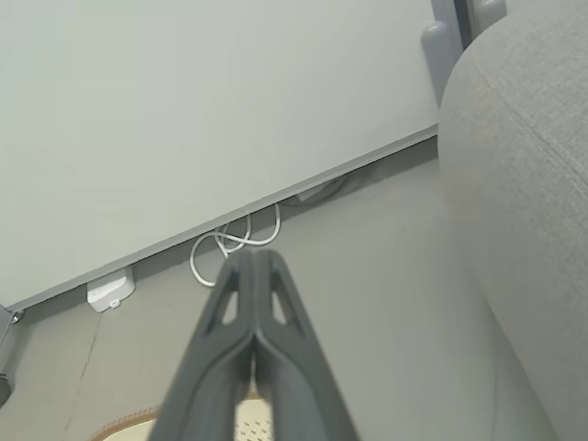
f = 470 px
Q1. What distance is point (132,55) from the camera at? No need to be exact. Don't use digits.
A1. Six hundred fifty-three millimetres.

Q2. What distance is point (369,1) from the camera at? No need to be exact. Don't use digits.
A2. Six hundred fifty-eight millimetres.

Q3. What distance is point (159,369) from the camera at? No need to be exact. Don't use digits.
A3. Seven hundred thirty-eight millimetres.

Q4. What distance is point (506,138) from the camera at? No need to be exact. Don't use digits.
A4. Three hundred twenty-eight millimetres.

